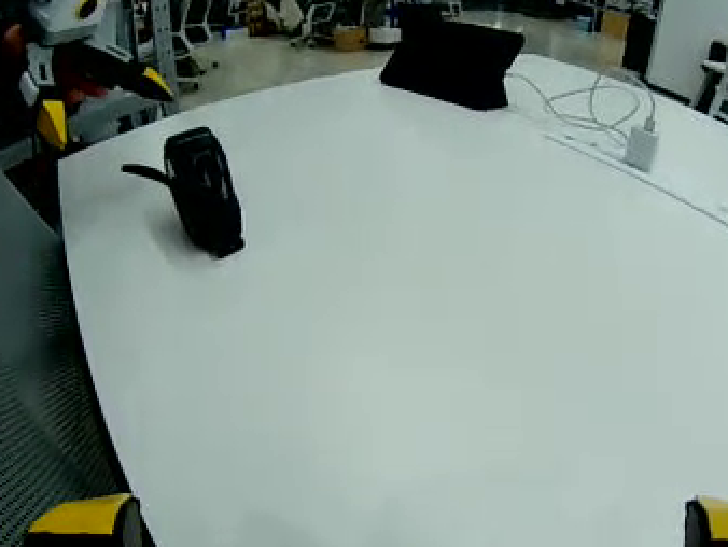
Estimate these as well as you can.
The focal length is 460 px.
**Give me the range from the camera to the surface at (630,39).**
4.472 m

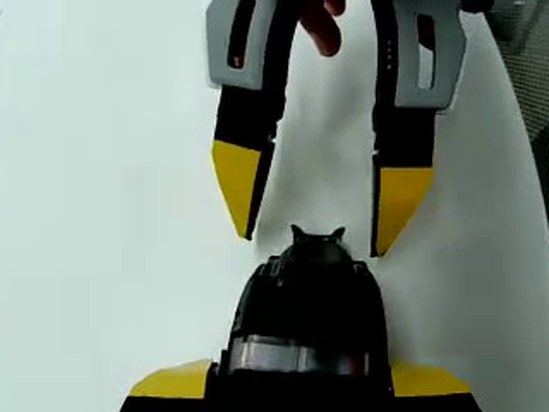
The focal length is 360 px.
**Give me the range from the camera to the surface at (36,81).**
0.262 m

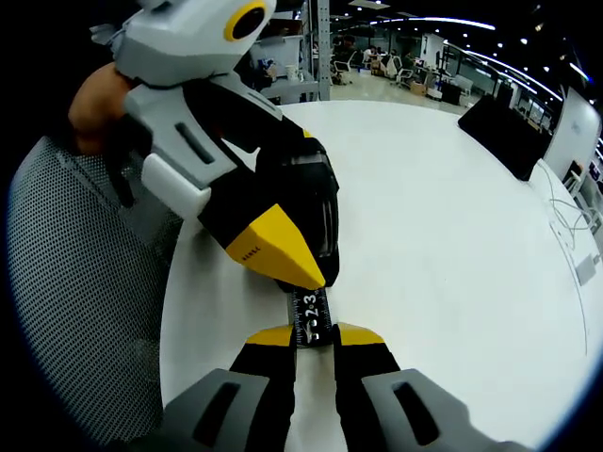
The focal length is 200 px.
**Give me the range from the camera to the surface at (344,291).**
0.138 m

